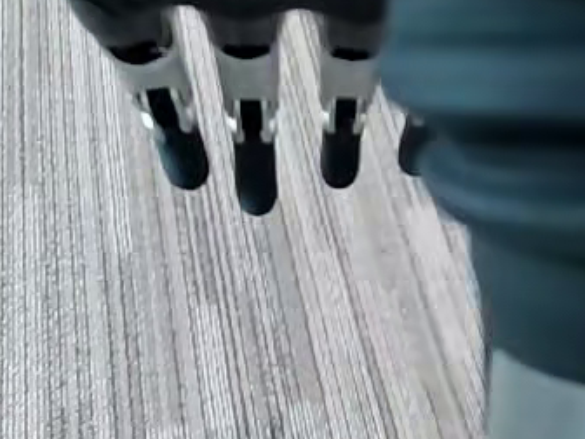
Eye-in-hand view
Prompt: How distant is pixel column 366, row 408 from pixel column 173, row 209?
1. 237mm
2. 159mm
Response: 1.

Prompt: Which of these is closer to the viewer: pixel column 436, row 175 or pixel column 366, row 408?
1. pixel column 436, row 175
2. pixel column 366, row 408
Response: 1.

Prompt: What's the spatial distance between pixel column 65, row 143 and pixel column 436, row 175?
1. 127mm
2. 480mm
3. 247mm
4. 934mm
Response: 2.

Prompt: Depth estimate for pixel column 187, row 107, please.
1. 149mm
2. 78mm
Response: 1.

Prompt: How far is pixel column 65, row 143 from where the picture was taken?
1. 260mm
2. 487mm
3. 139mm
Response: 2.

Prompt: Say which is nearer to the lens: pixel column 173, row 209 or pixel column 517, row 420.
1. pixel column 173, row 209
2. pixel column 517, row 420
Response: 2.

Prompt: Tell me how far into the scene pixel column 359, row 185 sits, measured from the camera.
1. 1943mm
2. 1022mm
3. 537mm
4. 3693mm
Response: 3.

